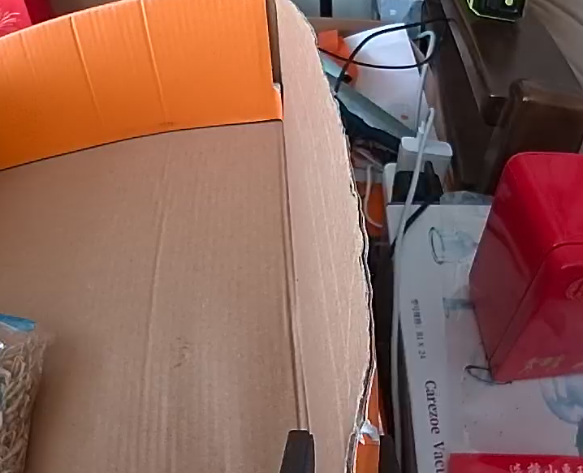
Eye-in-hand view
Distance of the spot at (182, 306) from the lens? 8.5in
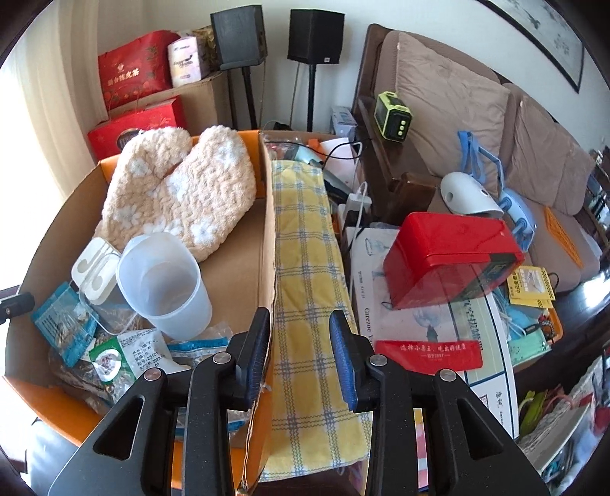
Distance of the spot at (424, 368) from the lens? 9.5in
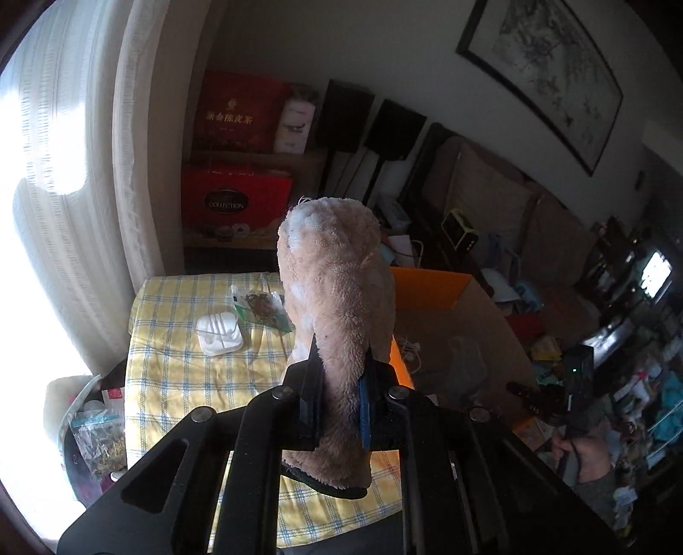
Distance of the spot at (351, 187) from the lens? 45.2in
